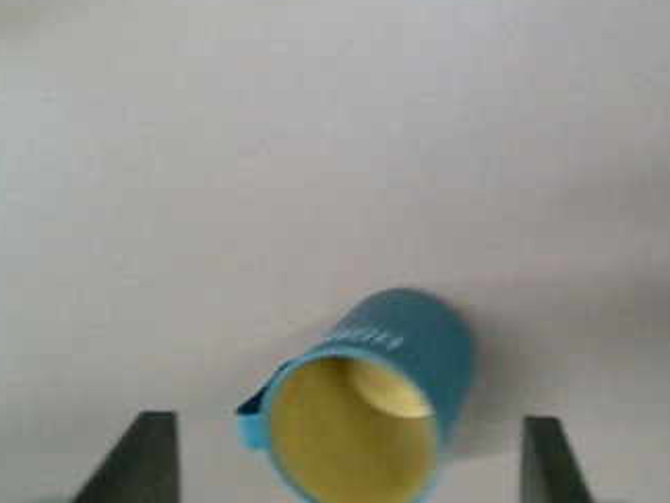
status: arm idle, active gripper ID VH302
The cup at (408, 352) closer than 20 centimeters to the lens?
No
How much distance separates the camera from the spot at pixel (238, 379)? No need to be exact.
Its depth is about 49 centimeters.
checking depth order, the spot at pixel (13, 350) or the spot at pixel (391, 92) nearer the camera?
The spot at pixel (391, 92) is in front.
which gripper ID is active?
The active gripper ID is VH302.
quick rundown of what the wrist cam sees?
A teal mug with a yellow interior is lying on its side on a plain, pale surface, with its open end facing the camera. Two dark gripper fingers show at the bottom edge, one on each side of it. The rest of the surface looks mostly empty, and the image is a bit blurry.
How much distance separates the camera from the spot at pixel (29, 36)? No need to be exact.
Somewhere near 48 centimeters.
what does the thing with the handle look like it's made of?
probably glazed ceramic
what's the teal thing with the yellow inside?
a mug
